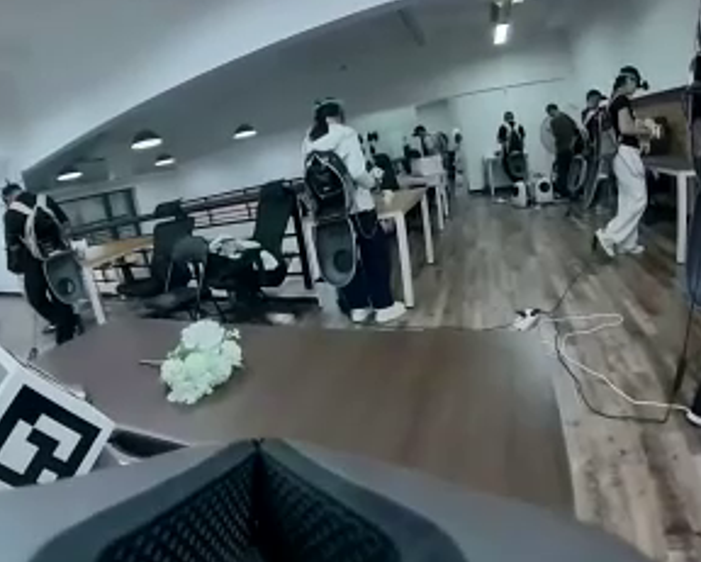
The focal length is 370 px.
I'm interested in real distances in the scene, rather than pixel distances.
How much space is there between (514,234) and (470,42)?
2.803m

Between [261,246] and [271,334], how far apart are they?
203.3 centimetres

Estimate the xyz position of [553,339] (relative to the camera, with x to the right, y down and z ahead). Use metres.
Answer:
(1.153, 0.329, 2.039)

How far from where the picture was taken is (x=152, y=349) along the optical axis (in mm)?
814

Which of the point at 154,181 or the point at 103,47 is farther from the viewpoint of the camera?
the point at 154,181

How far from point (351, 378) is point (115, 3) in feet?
13.885

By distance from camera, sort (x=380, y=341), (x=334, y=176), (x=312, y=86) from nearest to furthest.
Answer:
(x=380, y=341) < (x=334, y=176) < (x=312, y=86)

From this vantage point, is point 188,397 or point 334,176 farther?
point 334,176

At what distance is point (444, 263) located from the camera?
11.698ft

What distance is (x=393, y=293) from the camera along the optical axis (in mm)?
2793

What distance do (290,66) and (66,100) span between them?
2.843 meters

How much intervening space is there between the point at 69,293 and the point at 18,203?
903mm

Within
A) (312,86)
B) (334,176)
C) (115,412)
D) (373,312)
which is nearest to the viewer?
(115,412)

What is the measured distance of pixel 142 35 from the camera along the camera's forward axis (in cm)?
271.4

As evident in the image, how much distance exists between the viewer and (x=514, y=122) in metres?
4.978

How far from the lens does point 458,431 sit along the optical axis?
47.7 centimetres

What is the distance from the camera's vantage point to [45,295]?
2529mm

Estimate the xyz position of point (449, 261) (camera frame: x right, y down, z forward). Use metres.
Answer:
(0.959, -0.184, 3.626)

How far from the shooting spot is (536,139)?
5018 mm

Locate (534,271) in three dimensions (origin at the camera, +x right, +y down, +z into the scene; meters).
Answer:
(1.519, -0.070, 3.013)

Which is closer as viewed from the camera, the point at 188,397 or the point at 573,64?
the point at 188,397

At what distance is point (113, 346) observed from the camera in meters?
0.849

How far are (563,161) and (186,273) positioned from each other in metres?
5.106
